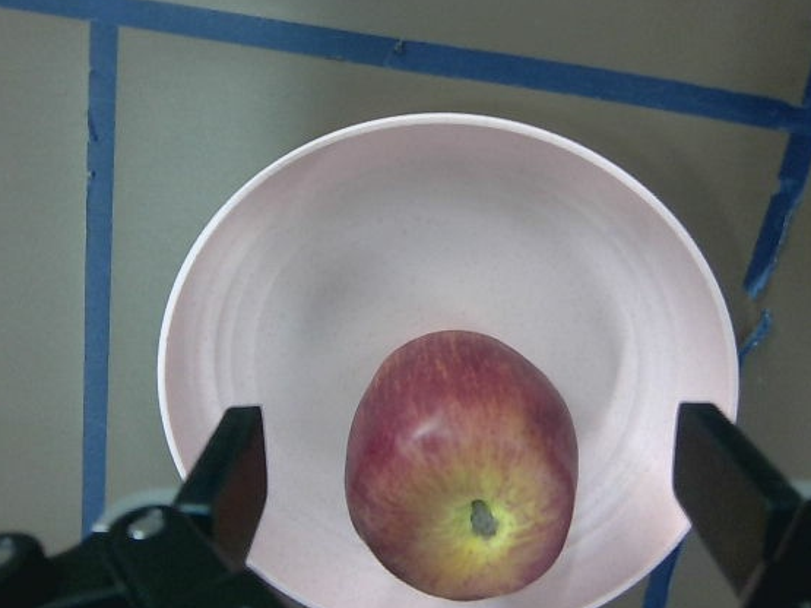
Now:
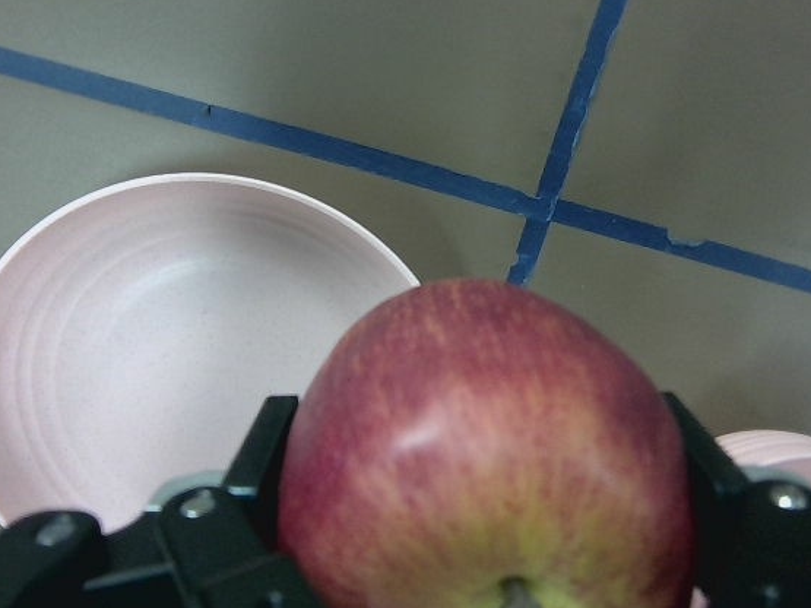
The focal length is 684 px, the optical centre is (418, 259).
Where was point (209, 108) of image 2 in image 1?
[403, 45]
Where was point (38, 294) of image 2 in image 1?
[234, 275]
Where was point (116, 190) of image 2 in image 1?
[316, 145]
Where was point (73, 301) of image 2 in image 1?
[270, 280]
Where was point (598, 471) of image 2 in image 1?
moved
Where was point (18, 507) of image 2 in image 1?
hidden
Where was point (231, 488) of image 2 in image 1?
on the gripper
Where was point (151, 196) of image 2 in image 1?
[353, 149]
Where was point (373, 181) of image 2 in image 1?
[597, 109]
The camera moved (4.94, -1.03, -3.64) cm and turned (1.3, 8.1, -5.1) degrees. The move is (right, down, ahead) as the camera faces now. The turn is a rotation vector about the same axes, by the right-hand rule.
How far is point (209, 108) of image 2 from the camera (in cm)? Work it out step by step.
Match in image 1: (403, 45)
Lens distortion: small
Without the rotation = (403, 45) rotated by (-1.3, -8.1, 5.1) degrees = (324, 55)
Parallax in x = 324 - 209 = 115 px
Pixels from centre = 324 - 418 = -94 px
Depth = (focal length * move right - pixels from centre * move ahead) / parallax = (684 * 4.94 - (-94) * (-3.64)) / 115 = (3378.96 - 342.16) / 115 = 3036.8 / 115 = 26.4 cm
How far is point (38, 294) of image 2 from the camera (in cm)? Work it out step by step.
Match in image 1: (234, 275)
Lens distortion: small
Without the rotation = (234, 275) rotated by (-1.3, -8.1, 5.1) degrees = (124, 270)
Parallax in x = 124 - 38 = 86 px
Pixels from centre = 124 - 418 = -294 px
Depth = (focal length * move right - pixels from centre * move ahead) / parallax = (684 * 4.94 - (-294) * (-3.64)) / 86 = (3378.96 - 1070.16) / 86 = 2308.8 / 86 = 26.8 cm
